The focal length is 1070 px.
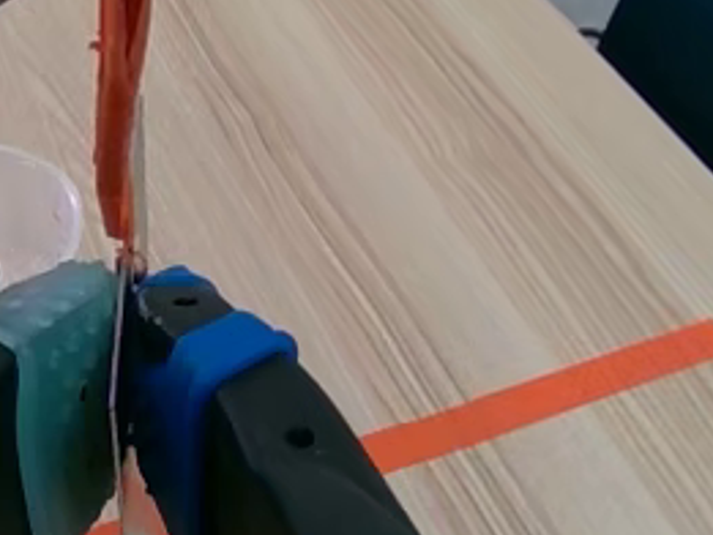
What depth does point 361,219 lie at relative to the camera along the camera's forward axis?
21.14 inches

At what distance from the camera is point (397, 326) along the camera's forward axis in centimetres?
49.8

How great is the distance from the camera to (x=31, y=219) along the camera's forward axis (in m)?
0.425

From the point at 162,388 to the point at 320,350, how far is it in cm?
37.9

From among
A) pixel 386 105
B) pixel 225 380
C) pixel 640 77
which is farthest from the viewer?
pixel 640 77

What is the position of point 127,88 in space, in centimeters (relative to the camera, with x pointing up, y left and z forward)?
(1.9, 2.4, 11.0)

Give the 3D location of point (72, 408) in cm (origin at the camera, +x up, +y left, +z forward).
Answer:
(-1.5, 2.9, 10.8)

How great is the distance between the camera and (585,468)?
46.4 centimetres

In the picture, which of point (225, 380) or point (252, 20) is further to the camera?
point (252, 20)

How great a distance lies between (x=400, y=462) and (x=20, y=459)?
14.34 inches

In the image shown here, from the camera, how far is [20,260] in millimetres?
431

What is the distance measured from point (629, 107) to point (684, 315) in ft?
0.474

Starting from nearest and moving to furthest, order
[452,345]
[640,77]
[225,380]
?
1. [225,380]
2. [452,345]
3. [640,77]

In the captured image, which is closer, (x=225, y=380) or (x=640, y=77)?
(x=225, y=380)

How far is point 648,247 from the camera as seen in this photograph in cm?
55.1

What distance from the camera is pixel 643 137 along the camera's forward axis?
0.604 m

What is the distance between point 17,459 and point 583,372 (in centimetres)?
42.2

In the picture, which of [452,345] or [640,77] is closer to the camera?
[452,345]

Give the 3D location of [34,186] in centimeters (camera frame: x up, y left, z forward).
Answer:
(3.2, 13.0, 42.0)

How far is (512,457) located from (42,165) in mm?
230

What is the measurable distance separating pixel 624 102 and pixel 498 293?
6.62 inches

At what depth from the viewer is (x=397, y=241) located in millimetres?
530

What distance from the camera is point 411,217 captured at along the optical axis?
543mm
